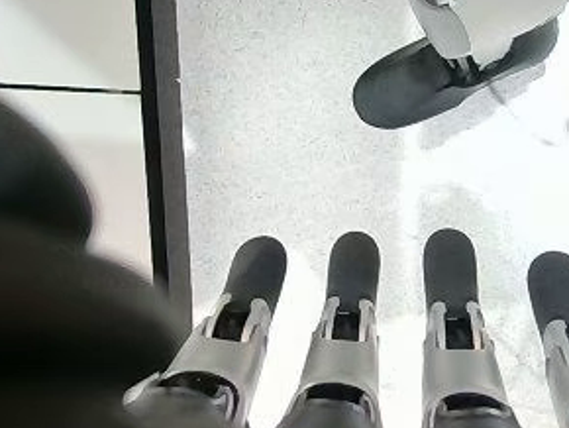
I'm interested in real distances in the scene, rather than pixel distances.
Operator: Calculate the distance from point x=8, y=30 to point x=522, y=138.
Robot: 40 centimetres.
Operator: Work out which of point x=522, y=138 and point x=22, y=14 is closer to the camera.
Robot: Point x=22, y=14.
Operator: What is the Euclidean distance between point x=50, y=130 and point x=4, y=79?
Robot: 5 centimetres.
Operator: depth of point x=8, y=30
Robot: 43 centimetres.
